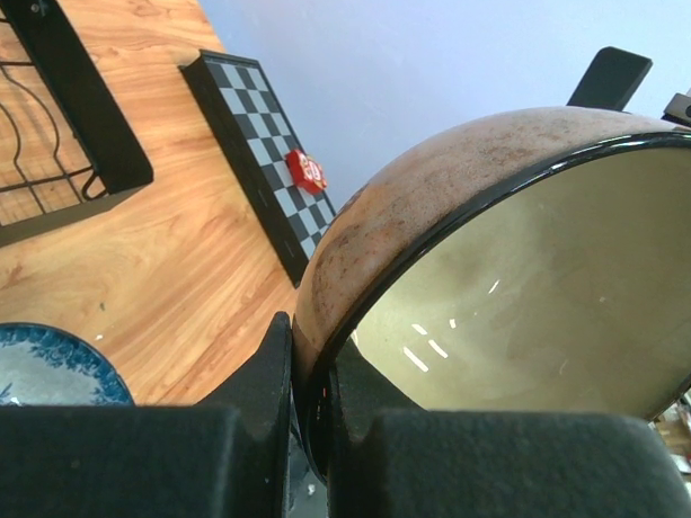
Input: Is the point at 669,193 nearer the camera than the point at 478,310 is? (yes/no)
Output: yes
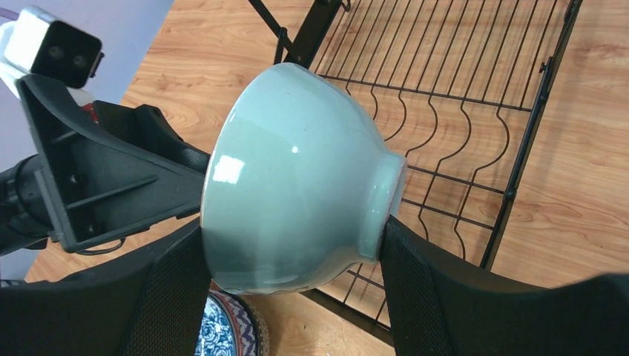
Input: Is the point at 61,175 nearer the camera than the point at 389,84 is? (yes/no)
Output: yes
